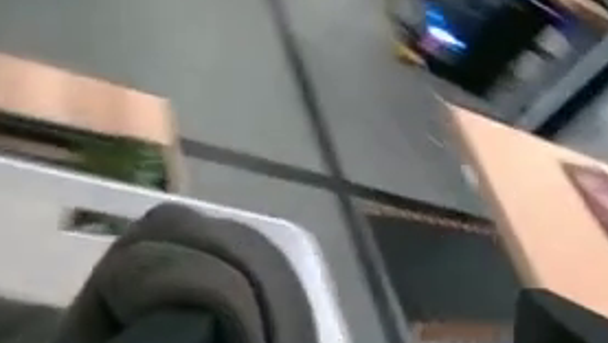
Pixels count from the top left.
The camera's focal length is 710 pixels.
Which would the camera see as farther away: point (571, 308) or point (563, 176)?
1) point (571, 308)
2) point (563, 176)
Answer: 2) point (563, 176)
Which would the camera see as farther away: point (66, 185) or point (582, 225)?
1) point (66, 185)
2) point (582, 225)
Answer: 2) point (582, 225)
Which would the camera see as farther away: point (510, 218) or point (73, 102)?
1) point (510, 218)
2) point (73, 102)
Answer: 1) point (510, 218)
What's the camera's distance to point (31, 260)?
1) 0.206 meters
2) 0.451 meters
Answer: 2) 0.451 meters
